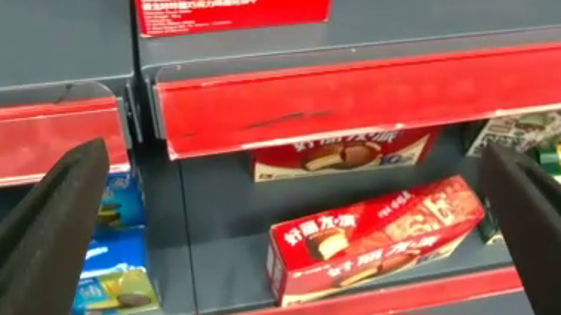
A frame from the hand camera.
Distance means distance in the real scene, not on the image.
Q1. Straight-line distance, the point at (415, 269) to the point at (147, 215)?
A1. 13.0 inches

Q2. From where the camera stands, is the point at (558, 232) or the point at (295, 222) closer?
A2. The point at (558, 232)

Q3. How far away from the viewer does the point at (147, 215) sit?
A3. 23.1 inches

